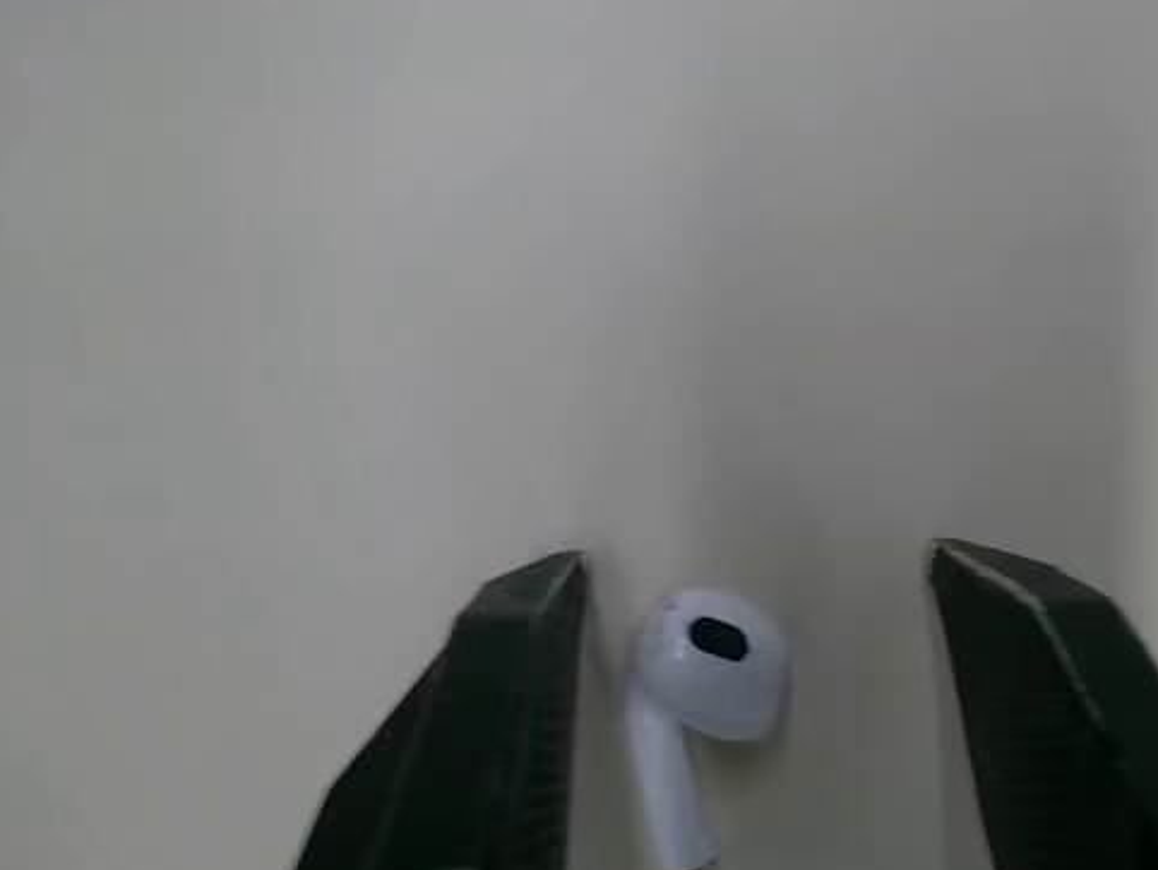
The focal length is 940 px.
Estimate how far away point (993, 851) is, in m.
0.094
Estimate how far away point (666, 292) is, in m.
0.100
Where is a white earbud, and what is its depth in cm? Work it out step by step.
Position in the image: (712, 659)
Endpoints: (646, 822), (745, 601)
Size in the image = √((745 - 646)² + (822 - 601)²) = 242 px
Actual size ≈ 2.6 cm
Distance from the camera = focal length × actual size / size in the image = 940 × 2.6 / 242 = 10.1 cm
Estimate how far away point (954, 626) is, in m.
0.102
